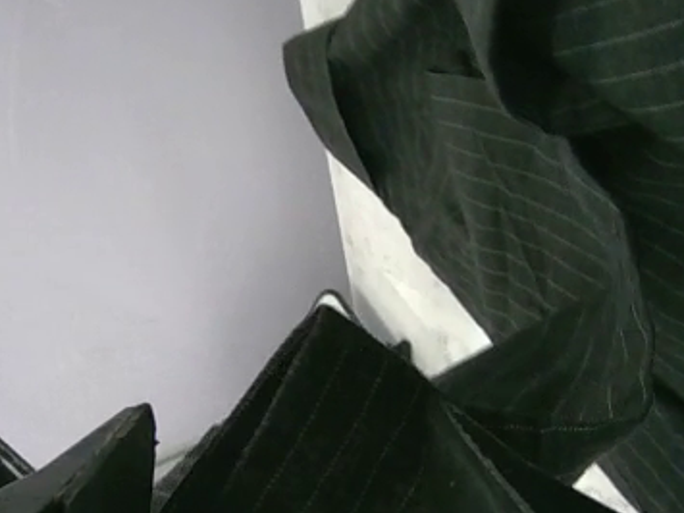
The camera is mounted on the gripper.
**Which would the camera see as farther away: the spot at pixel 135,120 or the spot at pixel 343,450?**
spot at pixel 135,120

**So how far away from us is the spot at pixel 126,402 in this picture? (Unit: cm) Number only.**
87.2

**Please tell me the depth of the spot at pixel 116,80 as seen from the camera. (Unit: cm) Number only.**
67.2

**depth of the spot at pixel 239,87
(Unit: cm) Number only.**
72.5

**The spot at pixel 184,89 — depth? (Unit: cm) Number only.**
70.3

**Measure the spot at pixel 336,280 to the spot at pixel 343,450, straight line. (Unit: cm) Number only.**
74.4

